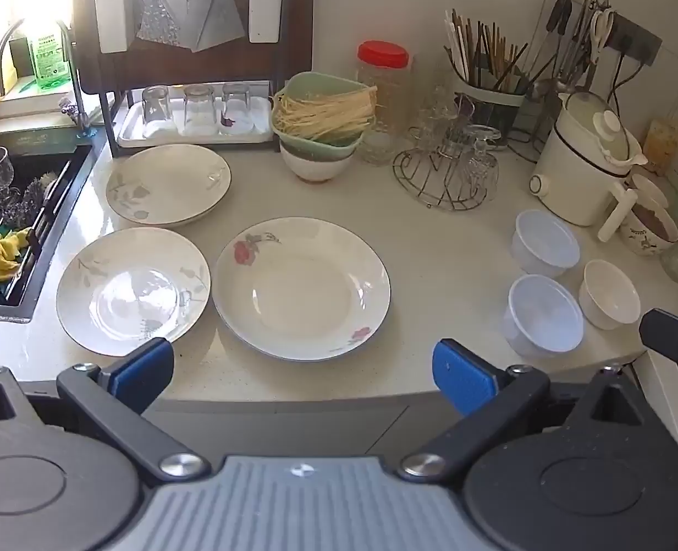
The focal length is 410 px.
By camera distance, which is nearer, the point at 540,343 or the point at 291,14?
the point at 540,343

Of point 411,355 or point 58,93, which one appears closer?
point 411,355

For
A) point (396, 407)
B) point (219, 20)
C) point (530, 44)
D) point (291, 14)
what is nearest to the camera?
point (396, 407)

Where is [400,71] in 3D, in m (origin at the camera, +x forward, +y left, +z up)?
(0.656, -0.113, 0.354)

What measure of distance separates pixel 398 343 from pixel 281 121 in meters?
0.347

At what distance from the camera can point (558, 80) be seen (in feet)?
2.258

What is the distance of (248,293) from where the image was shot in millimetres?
480

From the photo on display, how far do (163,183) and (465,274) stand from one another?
1.547ft

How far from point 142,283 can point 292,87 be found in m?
0.362

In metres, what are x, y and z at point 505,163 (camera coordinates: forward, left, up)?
(0.776, -0.345, 0.222)

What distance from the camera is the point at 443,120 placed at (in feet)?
2.074

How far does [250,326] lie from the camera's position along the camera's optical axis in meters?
0.448

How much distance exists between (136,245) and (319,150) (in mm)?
277

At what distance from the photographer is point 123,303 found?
0.443 meters

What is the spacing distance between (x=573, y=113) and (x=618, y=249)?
277mm

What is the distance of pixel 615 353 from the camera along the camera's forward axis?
51.4cm

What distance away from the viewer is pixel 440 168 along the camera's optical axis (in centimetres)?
71.6

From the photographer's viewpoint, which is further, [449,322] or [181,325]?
[449,322]

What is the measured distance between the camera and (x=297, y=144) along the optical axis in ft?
1.842

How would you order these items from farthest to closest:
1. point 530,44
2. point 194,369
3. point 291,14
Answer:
point 530,44
point 291,14
point 194,369

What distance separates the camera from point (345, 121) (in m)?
0.545

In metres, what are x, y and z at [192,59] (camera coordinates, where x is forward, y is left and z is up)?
(0.580, 0.236, 0.354)

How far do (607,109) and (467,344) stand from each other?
1.766 ft
